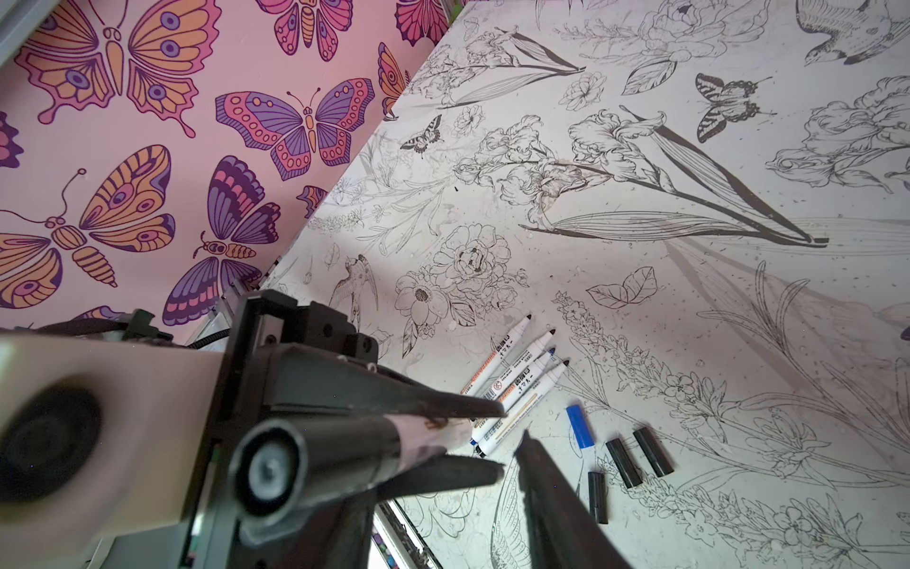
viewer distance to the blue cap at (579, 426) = 29.3 cm
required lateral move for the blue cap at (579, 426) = right
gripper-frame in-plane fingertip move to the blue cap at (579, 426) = 12.5 cm right; 15.9 cm down
